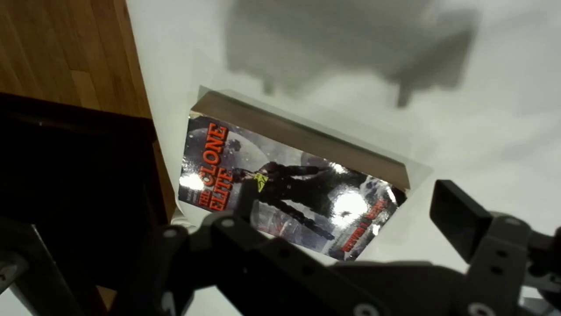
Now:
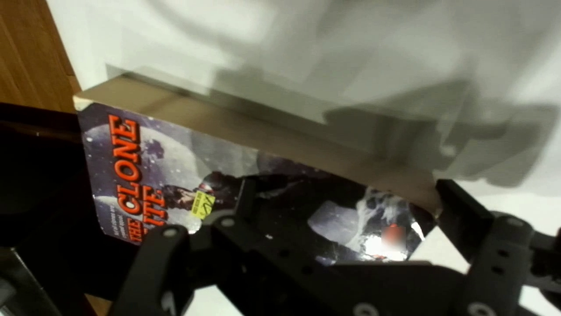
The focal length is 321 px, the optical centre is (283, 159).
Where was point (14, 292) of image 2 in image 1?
[26, 267]
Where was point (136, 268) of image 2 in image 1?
on the gripper
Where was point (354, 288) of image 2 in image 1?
on the gripper
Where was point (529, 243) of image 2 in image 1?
on the gripper
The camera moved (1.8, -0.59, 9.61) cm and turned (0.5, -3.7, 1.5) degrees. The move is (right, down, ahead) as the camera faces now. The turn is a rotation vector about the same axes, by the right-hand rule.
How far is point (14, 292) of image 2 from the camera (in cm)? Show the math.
Match in image 1: (26, 267)
Lens distortion: small
Corrected for the turn = (26, 267) rotated by (-0.5, 3.7, -1.5) degrees = (60, 271)
Shift in x = 60 - 14 = 46 px
Pixels from centre = 60 - 283 = -223 px
Depth = (focal length · move right - pixels from centre · move ahead) / shift = (321 · 1.8 - (-223) · 9.61) / 46 = (577.8 - (-2143.03)) / 46 = 2720.83 / 46 = 59.1 cm
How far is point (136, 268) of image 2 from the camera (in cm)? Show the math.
Match in image 1: it moves with the camera, so can't triangulate
Depth by eye ≈ 9.2 cm
